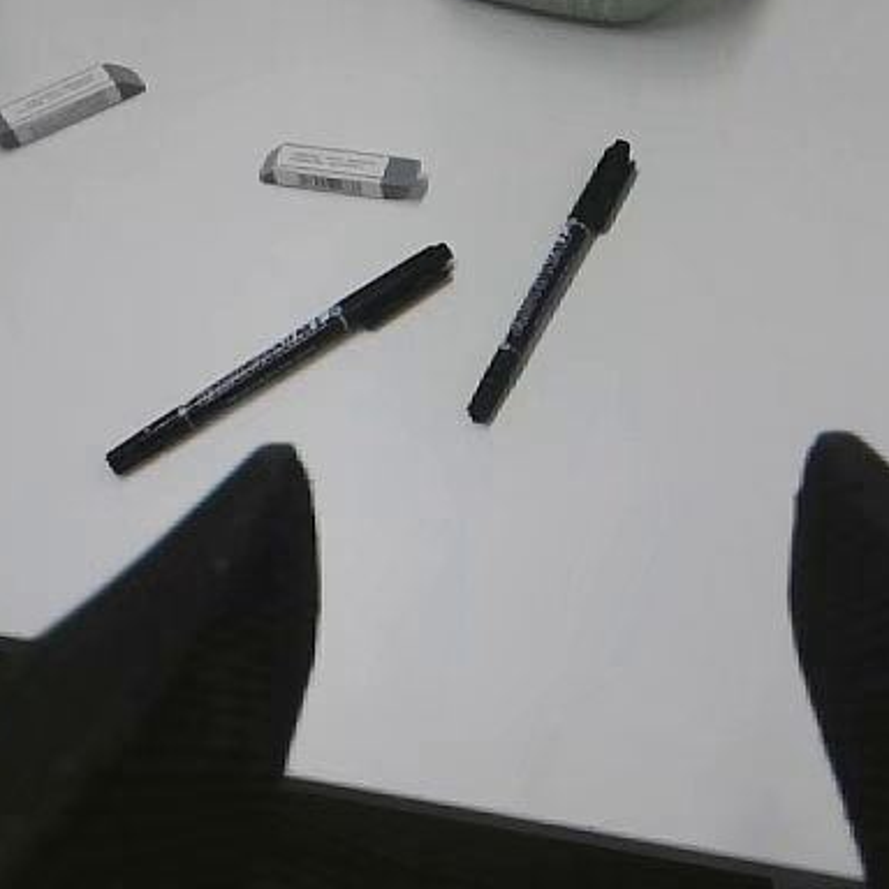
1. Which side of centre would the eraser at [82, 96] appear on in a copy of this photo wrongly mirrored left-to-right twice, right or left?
left
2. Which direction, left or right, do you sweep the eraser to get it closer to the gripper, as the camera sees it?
right
